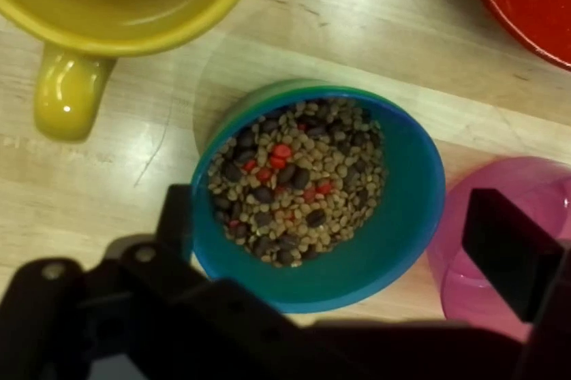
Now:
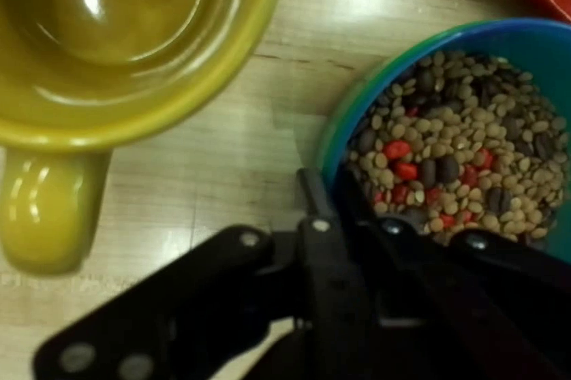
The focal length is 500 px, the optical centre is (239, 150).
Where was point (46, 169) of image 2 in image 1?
[71, 63]
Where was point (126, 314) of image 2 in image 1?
on the gripper
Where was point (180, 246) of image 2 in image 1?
[153, 138]
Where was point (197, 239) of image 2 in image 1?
[168, 135]
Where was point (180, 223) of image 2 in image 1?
[157, 119]
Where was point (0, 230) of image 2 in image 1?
[33, 102]
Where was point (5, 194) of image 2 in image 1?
[41, 77]
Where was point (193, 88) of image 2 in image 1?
[186, 24]
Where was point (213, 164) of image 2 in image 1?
[191, 75]
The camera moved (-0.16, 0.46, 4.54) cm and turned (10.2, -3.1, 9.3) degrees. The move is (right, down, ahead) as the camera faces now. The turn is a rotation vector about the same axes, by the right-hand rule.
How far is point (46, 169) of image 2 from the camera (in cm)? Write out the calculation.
Match in image 1: (71, 63)
Lens distortion: small
Without the rotation = (71, 63) rotated by (-10.2, 3.1, -9.3) degrees = (98, 178)
Shift in x = 98 - 46 = 52 px
Pixels from centre = 98 - 239 = -141 px
Depth = (focal length * move right - pixels from centre * move ahead) / shift = (500 * (-0.16) - (-141) * 4.54) / 52 = (-80 - (-640.14)) / 52 = 560.14 / 52 = 10.8 cm
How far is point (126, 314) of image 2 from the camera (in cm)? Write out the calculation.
Match in image 1: it moves with the camera, so can't triangulate
Depth by eye: about 9.2 cm
